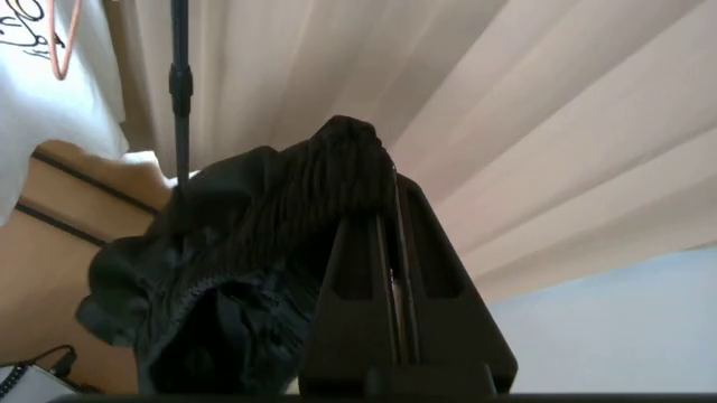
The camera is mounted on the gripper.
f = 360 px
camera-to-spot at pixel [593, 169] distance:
70.3 centimeters.
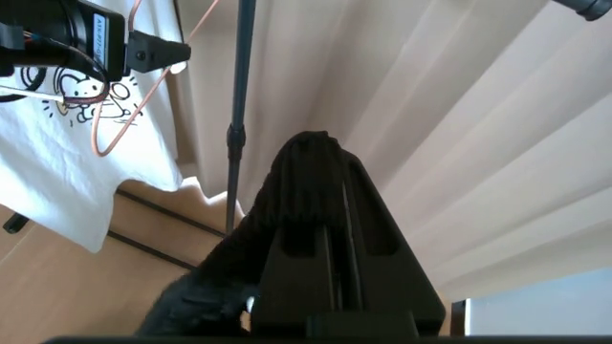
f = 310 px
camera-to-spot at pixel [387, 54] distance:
56.8 centimeters.
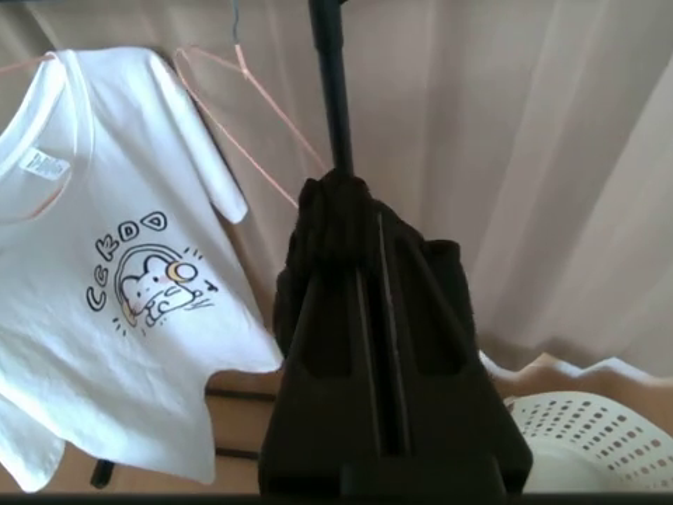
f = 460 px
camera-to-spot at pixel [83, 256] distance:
57.6 centimeters.
